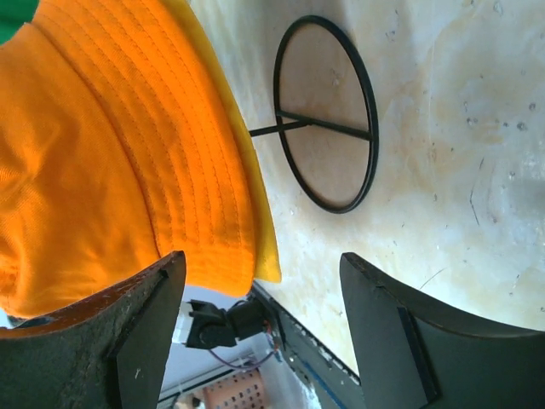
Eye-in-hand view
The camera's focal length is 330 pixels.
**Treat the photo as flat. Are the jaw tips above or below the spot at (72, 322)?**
above

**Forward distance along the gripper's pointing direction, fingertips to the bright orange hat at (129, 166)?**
4.1cm

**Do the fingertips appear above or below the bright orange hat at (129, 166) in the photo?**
below

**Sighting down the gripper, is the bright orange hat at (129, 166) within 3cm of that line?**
no

